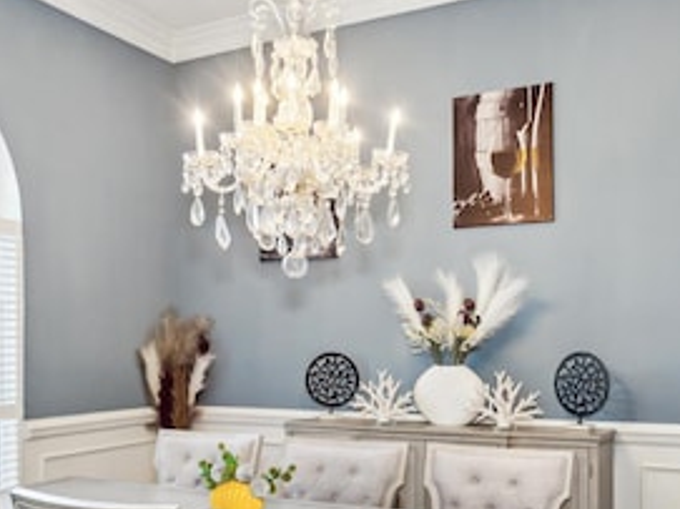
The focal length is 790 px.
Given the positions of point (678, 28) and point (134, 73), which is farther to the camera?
point (134, 73)

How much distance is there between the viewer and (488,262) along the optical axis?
4.26 meters

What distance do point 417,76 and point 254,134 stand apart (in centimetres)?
210

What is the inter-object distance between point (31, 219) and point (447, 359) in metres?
2.38

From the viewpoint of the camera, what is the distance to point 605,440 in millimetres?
3731

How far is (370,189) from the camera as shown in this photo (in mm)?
2980

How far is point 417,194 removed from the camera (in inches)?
181

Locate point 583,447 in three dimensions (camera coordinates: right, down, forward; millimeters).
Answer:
(1123, 902, 3600)

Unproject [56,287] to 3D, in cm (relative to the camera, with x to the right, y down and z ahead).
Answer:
(-161, 20, 442)

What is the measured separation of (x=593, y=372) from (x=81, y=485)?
247 centimetres

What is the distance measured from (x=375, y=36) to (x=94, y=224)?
78.6 inches

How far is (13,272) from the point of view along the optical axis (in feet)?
13.6

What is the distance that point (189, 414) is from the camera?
4.88 meters

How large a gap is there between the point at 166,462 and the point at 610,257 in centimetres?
245

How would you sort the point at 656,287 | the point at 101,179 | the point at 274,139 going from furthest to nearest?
the point at 101,179 > the point at 656,287 > the point at 274,139

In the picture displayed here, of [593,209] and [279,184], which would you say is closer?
[279,184]

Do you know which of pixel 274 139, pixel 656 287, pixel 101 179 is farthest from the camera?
pixel 101 179

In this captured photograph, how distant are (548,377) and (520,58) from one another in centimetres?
172

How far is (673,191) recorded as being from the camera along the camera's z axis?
403 cm

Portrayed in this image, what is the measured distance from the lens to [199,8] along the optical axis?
495cm

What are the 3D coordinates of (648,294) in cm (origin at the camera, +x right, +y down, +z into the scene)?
(155, 22, 402)

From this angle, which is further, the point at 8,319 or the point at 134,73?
the point at 134,73

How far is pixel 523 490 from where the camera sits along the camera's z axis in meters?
2.80
